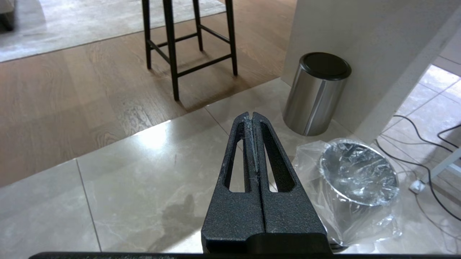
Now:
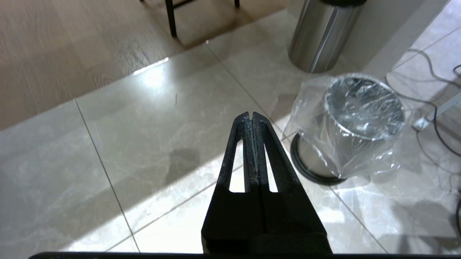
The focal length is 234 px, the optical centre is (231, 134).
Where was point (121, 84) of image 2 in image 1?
[123, 144]
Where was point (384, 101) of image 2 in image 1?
[376, 166]
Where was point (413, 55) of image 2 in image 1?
[399, 119]
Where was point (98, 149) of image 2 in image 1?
[92, 211]
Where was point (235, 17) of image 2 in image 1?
[233, 84]
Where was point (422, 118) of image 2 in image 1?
[417, 181]
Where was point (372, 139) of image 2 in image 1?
[370, 205]
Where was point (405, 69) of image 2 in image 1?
[394, 133]
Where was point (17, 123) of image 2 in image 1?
[13, 182]
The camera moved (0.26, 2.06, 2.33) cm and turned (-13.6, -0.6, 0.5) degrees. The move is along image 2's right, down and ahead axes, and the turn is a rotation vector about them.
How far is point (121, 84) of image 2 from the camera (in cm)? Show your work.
Same point in image 1: (123, 144)
Lens distortion: small
Corrected for the turn = (123, 144) rotated by (13.6, 0.6, -0.5) degrees = (124, 89)
Shift in y = 89 - 84 = 5 px, too small to triangulate
Depth ≈ 103.5 cm
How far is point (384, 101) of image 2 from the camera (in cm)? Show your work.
Same point in image 1: (376, 166)
Lens distortion: small
Corrected for the turn = (376, 166) rotated by (13.6, 0.6, -0.5) degrees = (379, 109)
Shift in y = 109 - 101 = 8 px, too small to triangulate
Depth ≈ 61.7 cm
